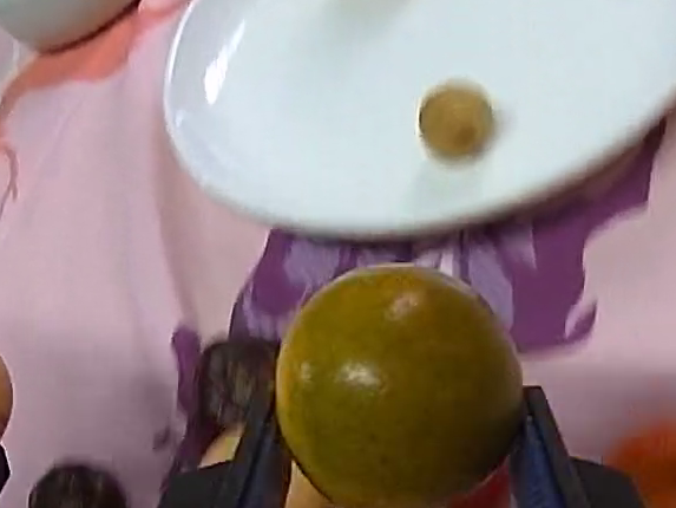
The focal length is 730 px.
### Is the small tan fruit located at (457,123) too wide for gripper fingers that max out at 5 cm? True or false?
false

### To get the white plate located at (592,23) to the horizontal middle of the wrist-camera image, which way does it need to be moved sideways?
left

### Could you check if the white plate located at (592,23) is to the left or right of the small tan fruit located at (457,123) in this image?
right

### Up or down: where is the small tan fruit located at (457,123) in the image relative to the white plate located at (592,23)?
down

